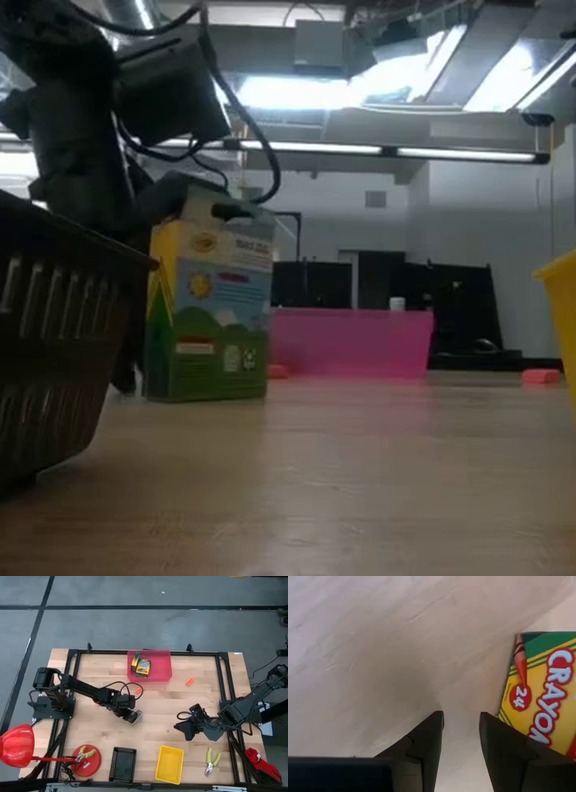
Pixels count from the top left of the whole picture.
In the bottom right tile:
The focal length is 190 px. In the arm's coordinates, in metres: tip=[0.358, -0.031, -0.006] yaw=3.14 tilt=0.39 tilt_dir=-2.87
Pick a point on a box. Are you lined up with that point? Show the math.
Box: pixel (572, 690)
Spot straight below the gripper: (457, 717)
Offset right in the image ~ 0.040 m
Offset up in the image ~ 0.022 m
Image right, in the arm's axes = (cos(yaw), sin(yaw)) = (cos(3.14), sin(3.14)) = (-1.000, 0.002)
Image up, in the arm's axes = (-sin(yaw), cos(yaw)) = (-0.002, -1.000)
Move = offset right * image right + offset up * image up = 0.040 * (-1.000, 0.002) + 0.022 * (-0.002, -1.000) = (-0.040, -0.022) m
Target = tip + move = (0.358, -0.031) + (-0.040, -0.022) = (0.318, -0.053) m
Distance to move = sqrt((-0.040)**2 + (-0.022)**2) = 0.046 m
Lined up (within 0.02 m)? 0.046 >= 0.02, so no
